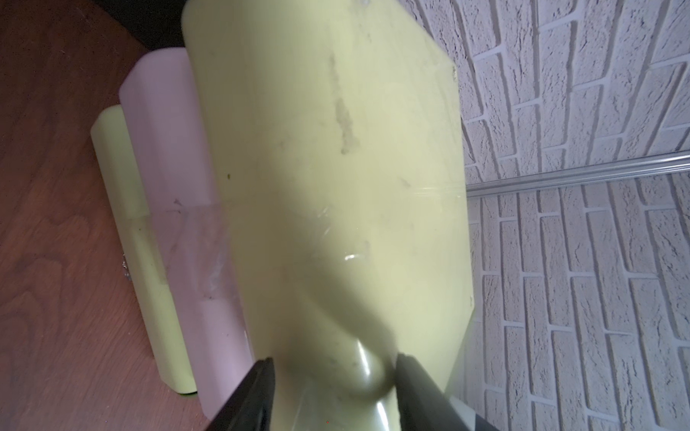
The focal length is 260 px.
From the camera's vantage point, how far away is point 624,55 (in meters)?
0.42

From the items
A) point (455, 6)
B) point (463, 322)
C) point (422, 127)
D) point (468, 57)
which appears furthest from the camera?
point (468, 57)

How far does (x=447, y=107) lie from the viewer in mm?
190

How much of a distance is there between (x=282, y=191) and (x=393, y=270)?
52 millimetres

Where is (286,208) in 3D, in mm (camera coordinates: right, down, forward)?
(-18, -2, 79)

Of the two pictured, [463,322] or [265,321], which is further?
[463,322]

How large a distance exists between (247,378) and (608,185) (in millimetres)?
858

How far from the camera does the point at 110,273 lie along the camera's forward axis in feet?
0.67

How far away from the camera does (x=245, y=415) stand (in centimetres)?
6.5

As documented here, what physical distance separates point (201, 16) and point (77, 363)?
0.806 feet

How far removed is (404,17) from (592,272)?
2.405 ft

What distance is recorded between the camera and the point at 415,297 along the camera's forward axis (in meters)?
0.12

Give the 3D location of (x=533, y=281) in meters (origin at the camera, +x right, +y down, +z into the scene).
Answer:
(0.467, 0.154, 0.651)

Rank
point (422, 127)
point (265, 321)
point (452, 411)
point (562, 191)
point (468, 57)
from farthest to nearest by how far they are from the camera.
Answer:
point (562, 191) > point (468, 57) > point (422, 127) > point (265, 321) > point (452, 411)

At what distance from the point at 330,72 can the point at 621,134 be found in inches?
29.34

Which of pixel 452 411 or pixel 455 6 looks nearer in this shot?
pixel 452 411

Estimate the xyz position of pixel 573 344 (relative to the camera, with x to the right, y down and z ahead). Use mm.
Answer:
(500, 264, 574)

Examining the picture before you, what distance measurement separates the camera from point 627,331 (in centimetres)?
53.4

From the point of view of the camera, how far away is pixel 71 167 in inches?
7.53

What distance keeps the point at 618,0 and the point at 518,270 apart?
1.706 ft

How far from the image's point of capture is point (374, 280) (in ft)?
0.29

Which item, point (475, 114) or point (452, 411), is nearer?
point (452, 411)

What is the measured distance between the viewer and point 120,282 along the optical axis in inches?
8.17
